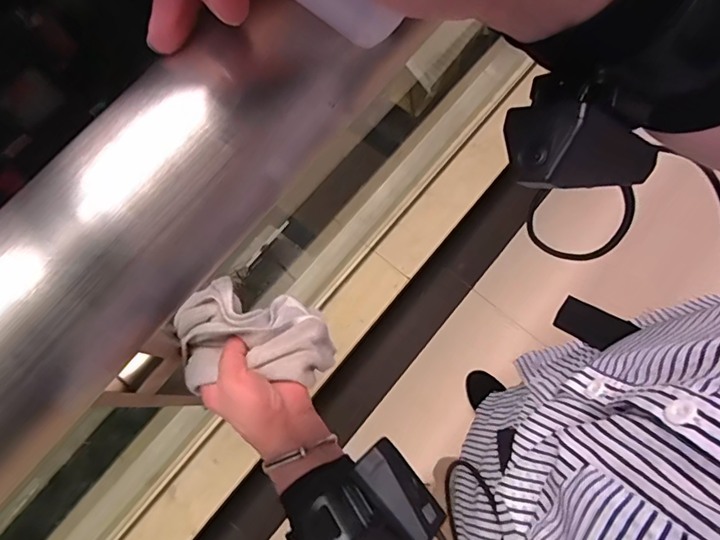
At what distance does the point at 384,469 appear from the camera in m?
0.337

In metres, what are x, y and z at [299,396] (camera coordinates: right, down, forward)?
(-0.050, 0.104, 0.402)

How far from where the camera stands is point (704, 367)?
0.242m

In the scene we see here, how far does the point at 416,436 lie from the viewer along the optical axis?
122.3cm

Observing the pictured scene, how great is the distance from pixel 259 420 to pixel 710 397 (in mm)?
282

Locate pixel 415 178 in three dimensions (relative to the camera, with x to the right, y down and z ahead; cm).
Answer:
(13.0, -21.4, 115.7)

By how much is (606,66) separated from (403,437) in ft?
3.777

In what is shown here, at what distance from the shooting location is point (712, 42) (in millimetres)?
162

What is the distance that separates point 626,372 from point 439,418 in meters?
0.996

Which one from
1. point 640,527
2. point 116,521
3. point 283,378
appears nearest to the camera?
point 640,527

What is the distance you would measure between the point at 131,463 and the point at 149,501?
0.089 metres

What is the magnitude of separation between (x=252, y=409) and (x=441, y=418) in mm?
944

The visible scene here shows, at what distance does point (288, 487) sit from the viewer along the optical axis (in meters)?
0.365

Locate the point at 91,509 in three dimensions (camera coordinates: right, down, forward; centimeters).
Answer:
(-58.2, 51.9, 105.2)

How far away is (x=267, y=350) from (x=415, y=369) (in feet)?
2.942

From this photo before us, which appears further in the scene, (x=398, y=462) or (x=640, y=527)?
(x=398, y=462)

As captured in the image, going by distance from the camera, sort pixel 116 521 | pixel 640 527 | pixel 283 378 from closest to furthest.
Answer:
1. pixel 640 527
2. pixel 283 378
3. pixel 116 521

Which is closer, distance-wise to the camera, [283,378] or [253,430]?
[253,430]

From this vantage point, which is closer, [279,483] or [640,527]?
[640,527]

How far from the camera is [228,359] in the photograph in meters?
0.401

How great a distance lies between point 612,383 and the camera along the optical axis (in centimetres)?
29.6

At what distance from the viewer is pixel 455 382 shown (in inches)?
49.15

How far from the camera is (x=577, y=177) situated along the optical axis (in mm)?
190
